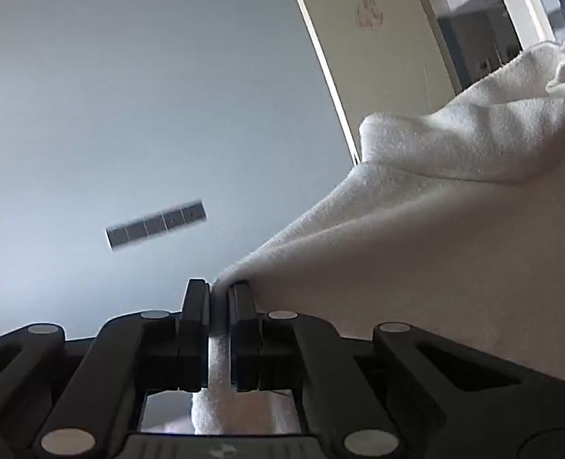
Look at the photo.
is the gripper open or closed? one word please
closed
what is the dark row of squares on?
it's on the blue-grey wall.
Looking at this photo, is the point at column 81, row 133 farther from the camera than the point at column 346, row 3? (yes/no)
No
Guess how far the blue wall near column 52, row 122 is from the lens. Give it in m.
2.06 m
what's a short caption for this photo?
gripper pinching a pale fuzzy cloth
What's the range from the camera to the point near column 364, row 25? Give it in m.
2.45 m
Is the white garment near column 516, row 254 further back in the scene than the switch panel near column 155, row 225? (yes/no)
No
